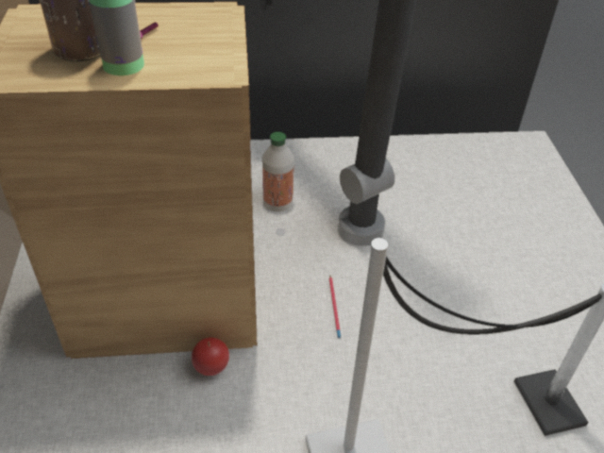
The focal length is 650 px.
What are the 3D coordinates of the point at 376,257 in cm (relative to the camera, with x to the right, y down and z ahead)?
(7.7, 3.2, 67.7)

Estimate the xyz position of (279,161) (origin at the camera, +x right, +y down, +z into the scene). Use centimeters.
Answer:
(-4.4, -12.7, 127.7)

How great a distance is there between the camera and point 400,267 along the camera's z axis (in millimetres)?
1254

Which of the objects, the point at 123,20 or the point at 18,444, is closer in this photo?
the point at 123,20

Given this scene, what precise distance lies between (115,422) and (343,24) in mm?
1007

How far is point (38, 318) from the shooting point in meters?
1.143

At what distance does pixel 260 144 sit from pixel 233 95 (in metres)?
0.765

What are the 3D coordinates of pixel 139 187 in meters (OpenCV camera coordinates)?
(-0.212, -0.051, 0.847)

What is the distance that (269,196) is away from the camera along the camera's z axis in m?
1.338

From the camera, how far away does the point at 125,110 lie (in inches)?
30.16

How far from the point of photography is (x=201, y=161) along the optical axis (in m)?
0.828

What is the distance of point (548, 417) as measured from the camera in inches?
39.71

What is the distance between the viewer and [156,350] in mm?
1089

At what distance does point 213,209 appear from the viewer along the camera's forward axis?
886 millimetres

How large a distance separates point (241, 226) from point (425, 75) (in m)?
0.909

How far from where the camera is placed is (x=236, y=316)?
1.047m

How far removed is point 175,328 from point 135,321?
0.064m

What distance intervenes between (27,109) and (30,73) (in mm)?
48

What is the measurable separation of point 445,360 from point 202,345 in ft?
1.344
